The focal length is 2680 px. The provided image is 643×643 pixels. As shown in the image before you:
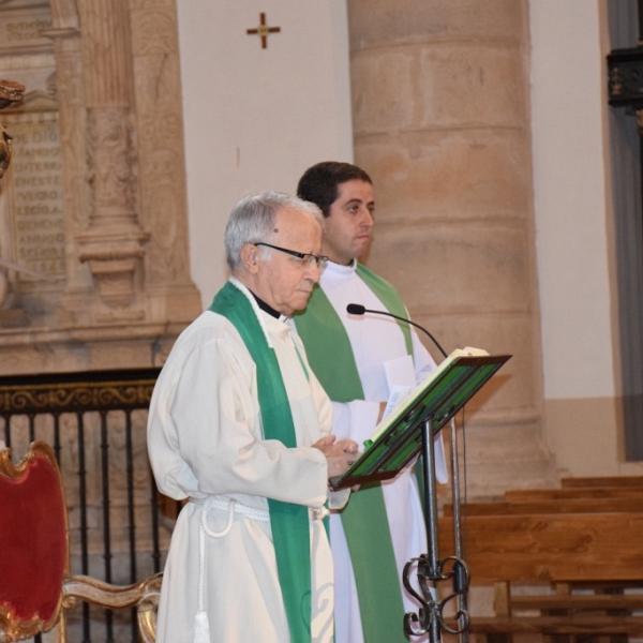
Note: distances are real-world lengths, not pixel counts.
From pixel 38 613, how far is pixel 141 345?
27.3 feet

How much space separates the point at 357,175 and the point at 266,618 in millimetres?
2994

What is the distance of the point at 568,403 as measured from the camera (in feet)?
50.4

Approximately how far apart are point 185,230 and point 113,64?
107cm

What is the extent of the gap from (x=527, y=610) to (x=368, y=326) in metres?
3.71

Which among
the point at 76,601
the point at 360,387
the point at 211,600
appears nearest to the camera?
the point at 211,600

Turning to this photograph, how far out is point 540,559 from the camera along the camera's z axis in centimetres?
1109

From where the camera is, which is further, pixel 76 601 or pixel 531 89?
pixel 531 89

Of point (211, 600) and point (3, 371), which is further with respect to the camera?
point (3, 371)

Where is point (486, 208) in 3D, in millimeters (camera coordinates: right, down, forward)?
(866, -595, 14133)

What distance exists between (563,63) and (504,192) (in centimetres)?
144

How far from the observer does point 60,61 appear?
16156 mm

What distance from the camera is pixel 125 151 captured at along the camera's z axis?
15773mm

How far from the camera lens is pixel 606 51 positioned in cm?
1555

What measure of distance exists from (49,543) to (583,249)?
8312 millimetres

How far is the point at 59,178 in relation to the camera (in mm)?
16375

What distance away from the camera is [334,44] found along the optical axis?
50.8ft

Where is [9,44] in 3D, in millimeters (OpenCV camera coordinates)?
(-1929, -1711, 16578)

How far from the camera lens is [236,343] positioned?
6652 mm

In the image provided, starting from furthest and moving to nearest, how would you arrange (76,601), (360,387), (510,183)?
(510,183) > (360,387) > (76,601)

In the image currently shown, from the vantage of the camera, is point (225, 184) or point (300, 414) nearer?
point (300, 414)

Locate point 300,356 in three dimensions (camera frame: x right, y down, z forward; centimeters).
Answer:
(-6, 9, 712)

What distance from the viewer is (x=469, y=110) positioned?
14.2 metres
